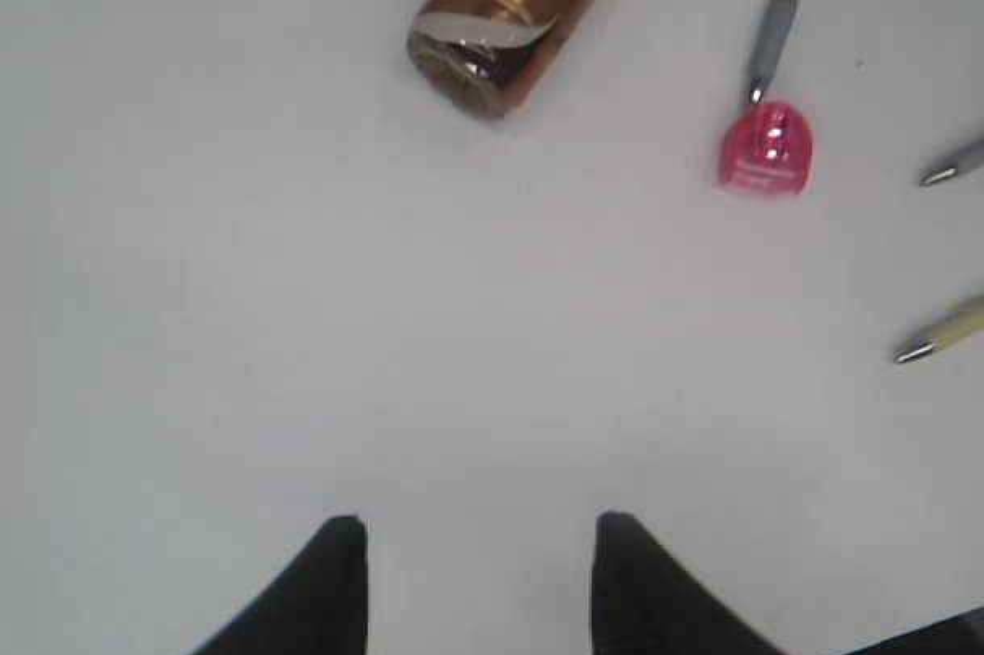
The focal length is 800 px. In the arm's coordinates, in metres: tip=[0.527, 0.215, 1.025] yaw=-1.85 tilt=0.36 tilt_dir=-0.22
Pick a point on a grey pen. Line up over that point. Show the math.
Grey pen: at (759, 72)
Going straight down, the gripper lands at: (484, 423)
Offset right in the image ≈ 0.123 m
Offset up in the image ≈ 0.163 m
Image right, in the arm's axes = (cos(yaw), sin(yaw)) = (cos(-1.85), sin(-1.85)) = (-0.276, -0.961)
Image up, in the arm's axes = (-sin(yaw), cos(yaw)) = (0.961, -0.276)
Move = offset right × image right + offset up × image up = 0.123 × (-0.276, -0.961) + 0.163 × (0.961, -0.276) = (0.123, -0.163) m
Target = tip + move = (0.527, 0.215) + (0.123, -0.163) = (0.650, 0.052) m
Distance to move = √(0.123² + (-0.163)²) = 0.204 m
Lined up to begin with (within 0.02 m)? 0.204 ≥ 0.02, so no
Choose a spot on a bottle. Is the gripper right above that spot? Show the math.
Bottle: at (485, 52)
Going straight down, the gripper lands at: (484, 423)
Offset right in the image ≈ -0.001 m
Offset up in the image ≈ 0.154 m
Image right, in the arm's axes = (cos(yaw), sin(yaw)) = (cos(-1.85), sin(-1.85)) = (-0.276, -0.961)
Image up, in the arm's axes = (-sin(yaw), cos(yaw)) = (0.961, -0.276)
Move = offset right × image right + offset up × image up = -0.001 × (-0.276, -0.961) + 0.154 × (0.961, -0.276) = (0.148, -0.042) m
Target = tip + move = (0.527, 0.215) + (0.148, -0.042) = (0.675, 0.173) m
Distance to move = √(0.148² + (-0.042)²) = 0.154 m
Lined up (within 0.02 m)? 0.154 ≥ 0.02, so no
